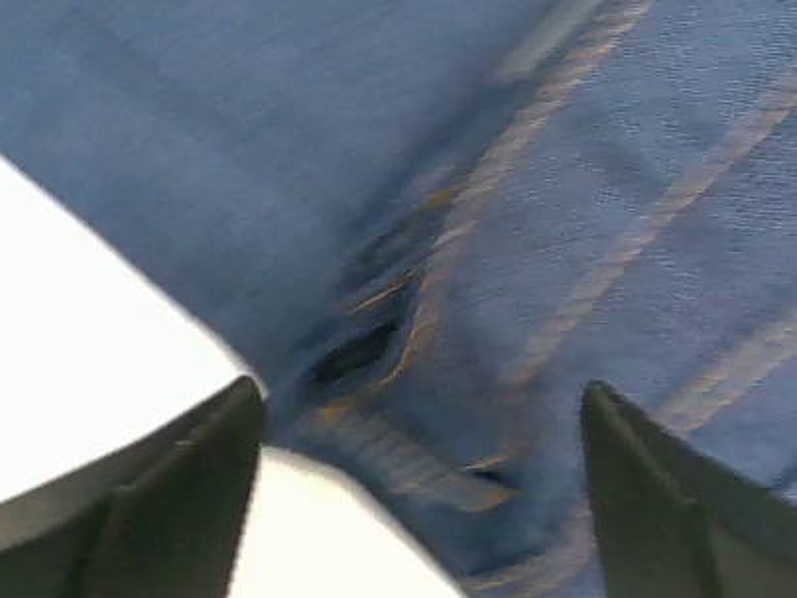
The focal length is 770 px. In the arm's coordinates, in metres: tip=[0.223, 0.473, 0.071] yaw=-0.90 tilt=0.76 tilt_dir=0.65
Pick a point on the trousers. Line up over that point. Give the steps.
Trousers: pixel (648, 162)
Going straight down, the gripper lands at: (423, 353)
Offset right in the image ~ 0.054 m
Offset up in the image ~ 0.047 m
Image right, in the arm's axes = (cos(yaw), sin(yaw)) = (cos(-0.90), sin(-0.90)) = (0.622, -0.783)
Image up, in the arm's axes = (-sin(yaw), cos(yaw)) = (0.783, 0.622)
Move = offset right * image right + offset up * image up = 0.054 * (0.622, -0.783) + 0.047 * (0.783, 0.622) = (0.070, -0.013) m
Target = tip + move = (0.223, 0.473) + (0.070, -0.013) = (0.293, 0.460) m
Distance to move = sqrt(0.070**2 + (-0.013)**2) = 0.071 m
Lined up already (within 0.02 m)? 0.071 >= 0.02, so no
